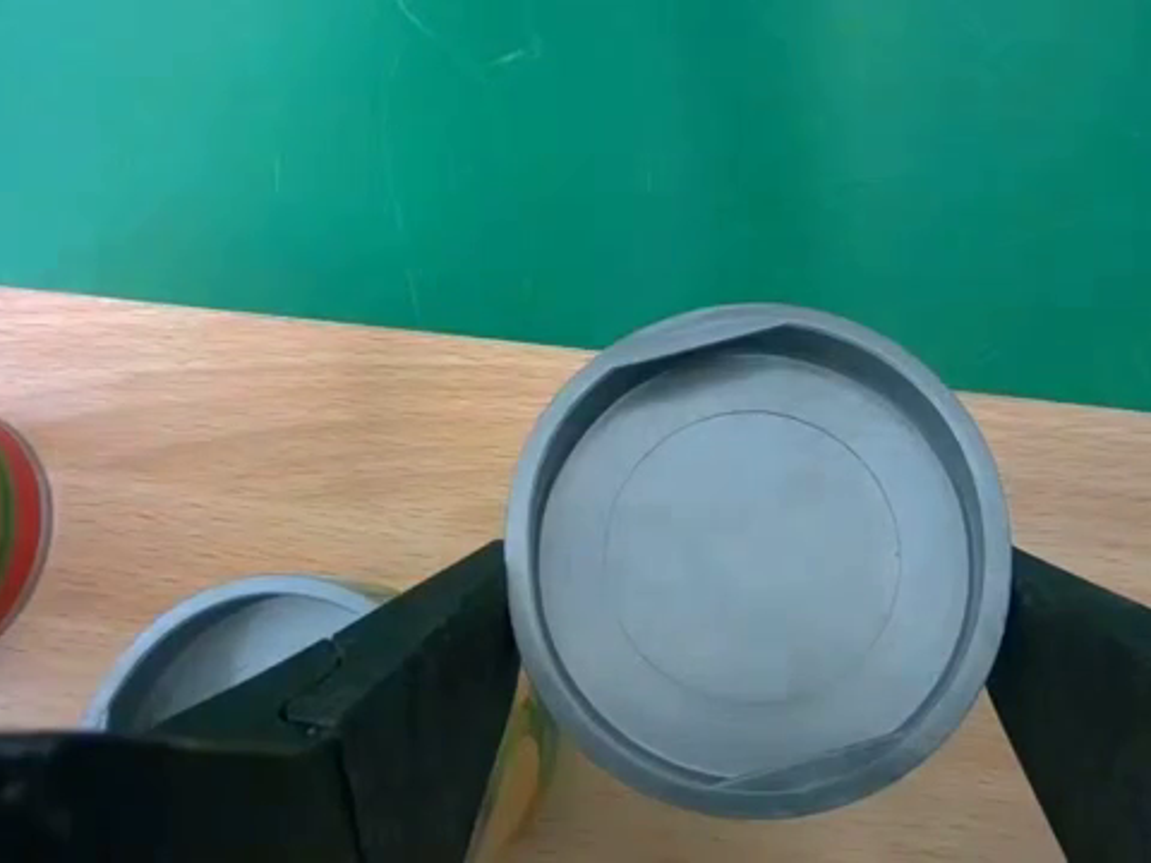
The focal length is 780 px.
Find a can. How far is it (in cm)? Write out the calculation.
Location: (758, 571)
Edges: (758, 305), (758, 816)
Apparent size = 816 - 305 = 511 px
Actual size ≈ 6.1 cm
Depth = focal length * actual size / apparent size = 780 * 6.1 / 511 = 9.3 cm
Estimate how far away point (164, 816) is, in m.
0.04
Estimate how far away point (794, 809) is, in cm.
8.6
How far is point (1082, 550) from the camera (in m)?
0.16
